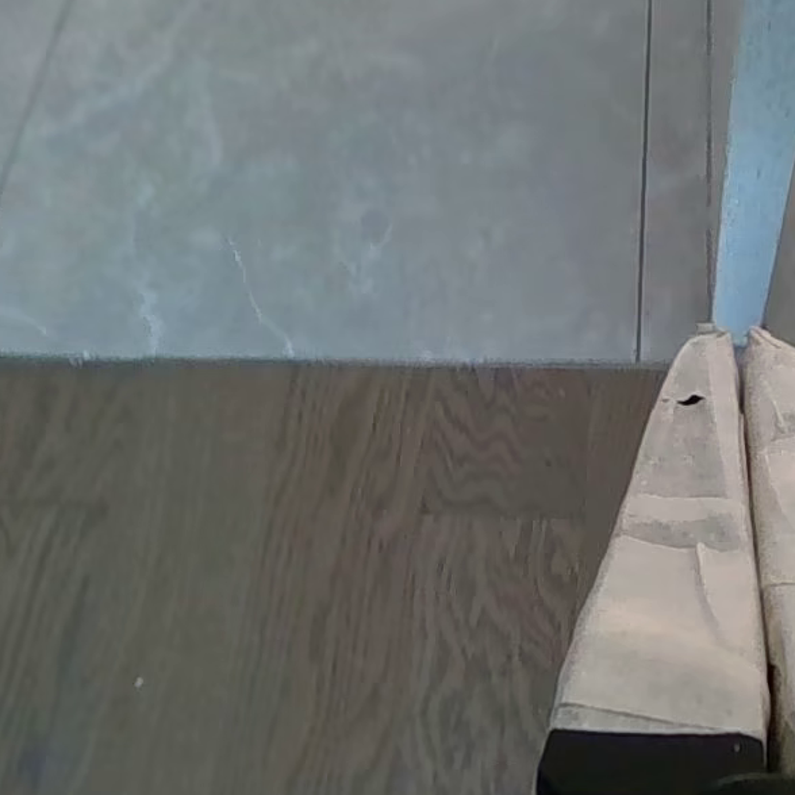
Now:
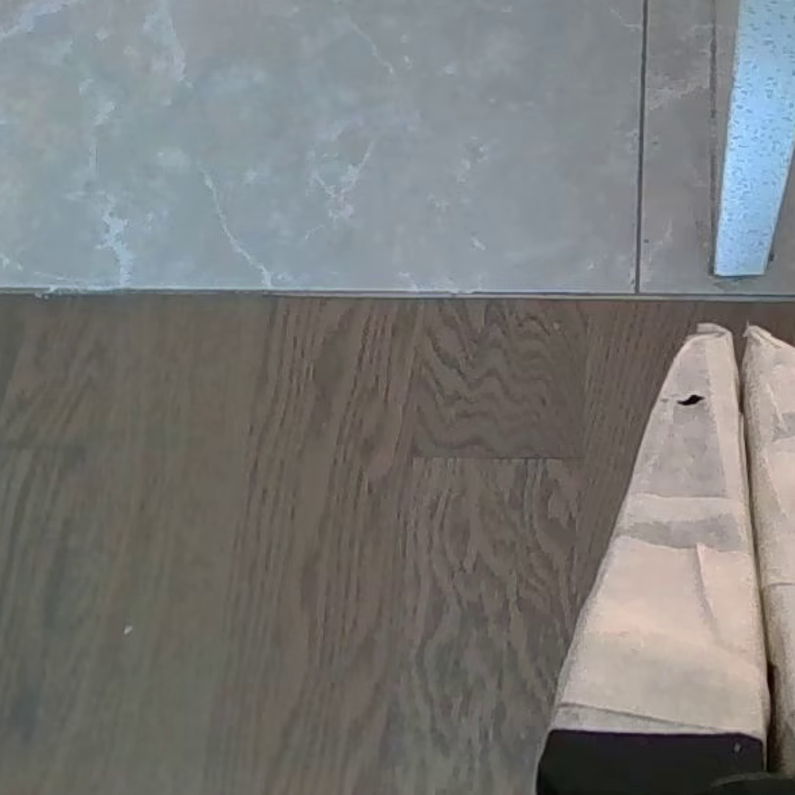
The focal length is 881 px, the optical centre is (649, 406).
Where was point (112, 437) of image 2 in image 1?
[135, 495]
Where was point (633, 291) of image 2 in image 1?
[634, 360]
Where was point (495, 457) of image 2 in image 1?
[501, 515]
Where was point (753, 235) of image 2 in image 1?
[746, 306]
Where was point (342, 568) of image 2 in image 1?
[351, 622]
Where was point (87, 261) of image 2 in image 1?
[120, 330]
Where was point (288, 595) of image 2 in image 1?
[297, 648]
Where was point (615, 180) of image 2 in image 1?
[618, 259]
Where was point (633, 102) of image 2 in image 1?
[635, 188]
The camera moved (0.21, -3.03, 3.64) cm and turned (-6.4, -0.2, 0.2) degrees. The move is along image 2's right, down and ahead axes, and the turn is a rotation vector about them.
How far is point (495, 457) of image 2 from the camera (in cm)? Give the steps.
In image 1: (501, 515)
Lens distortion: small
Without the rotation = (501, 515) rotated by (6.4, 0.2, -0.2) degrees = (505, 417)
Shift in y = 417 − 457 = -40 px
Pixels from centre = 417 − 406 = 11 px
Depth = (focal length × move down − pixels from centre × move ahead) ÷ shift = (881 × (-3.03) − 11 × 3.64) ÷ (-40) = (-2669.43 − 40.04) ÷ (-40) = -2709.47 ÷ (-40) = 67.7 cm
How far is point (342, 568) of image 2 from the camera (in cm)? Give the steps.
In image 1: (351, 622)
Lens distortion: small
Without the rotation = (351, 622) rotated by (6.4, 0.2, -0.2) degrees = (361, 521)
Shift in y = 521 − 568 = -47 px
Pixels from centre = 521 − 406 = 115 px
Depth = (focal length × move down − pixels from centre × move ahead) ÷ shift = (881 × (-3.03) − 115 × 3.64) ÷ (-47) = (-2669.43 − 418.6) ÷ (-47) = -3088.03 ÷ (-47) = 65.7 cm
